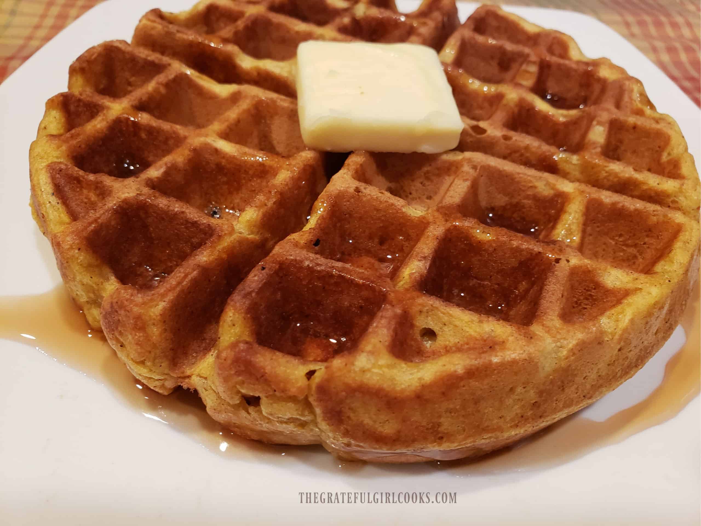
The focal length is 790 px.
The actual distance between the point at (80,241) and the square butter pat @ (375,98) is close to 75 mm.
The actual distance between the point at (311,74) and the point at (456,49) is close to 52 mm.
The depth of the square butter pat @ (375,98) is 189 mm.
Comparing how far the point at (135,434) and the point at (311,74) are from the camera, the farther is the point at (311,74).
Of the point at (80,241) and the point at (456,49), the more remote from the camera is the point at (456,49).
